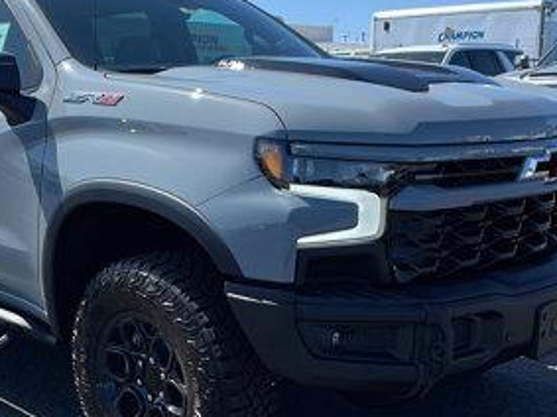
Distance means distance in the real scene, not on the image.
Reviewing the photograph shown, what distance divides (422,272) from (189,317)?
29.1 inches

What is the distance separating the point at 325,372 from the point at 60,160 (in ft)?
4.29

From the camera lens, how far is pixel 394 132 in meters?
2.82

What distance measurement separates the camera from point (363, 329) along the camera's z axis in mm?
2743

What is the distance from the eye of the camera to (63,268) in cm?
353

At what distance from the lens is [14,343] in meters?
4.98

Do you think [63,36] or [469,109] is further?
[63,36]

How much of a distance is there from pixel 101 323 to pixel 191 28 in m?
1.52

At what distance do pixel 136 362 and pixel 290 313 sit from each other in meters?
0.81

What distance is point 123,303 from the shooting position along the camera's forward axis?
10.4 feet

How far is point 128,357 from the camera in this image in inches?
129

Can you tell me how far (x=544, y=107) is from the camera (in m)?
3.45

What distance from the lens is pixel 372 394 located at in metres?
2.94

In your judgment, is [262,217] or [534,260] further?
[534,260]

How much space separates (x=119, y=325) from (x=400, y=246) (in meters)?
1.07

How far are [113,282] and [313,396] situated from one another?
1.50m

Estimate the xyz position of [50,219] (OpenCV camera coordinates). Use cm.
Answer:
(-86, 4, 339)

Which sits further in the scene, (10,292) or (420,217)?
(10,292)

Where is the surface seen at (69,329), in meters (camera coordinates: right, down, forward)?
(-0.84, 0.49, 3.64)

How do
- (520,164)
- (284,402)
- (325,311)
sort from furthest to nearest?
(284,402) > (520,164) > (325,311)

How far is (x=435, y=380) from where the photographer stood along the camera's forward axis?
282 centimetres

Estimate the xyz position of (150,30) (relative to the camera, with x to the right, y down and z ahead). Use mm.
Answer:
(-558, -780, 3967)

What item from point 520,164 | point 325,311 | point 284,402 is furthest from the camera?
point 284,402
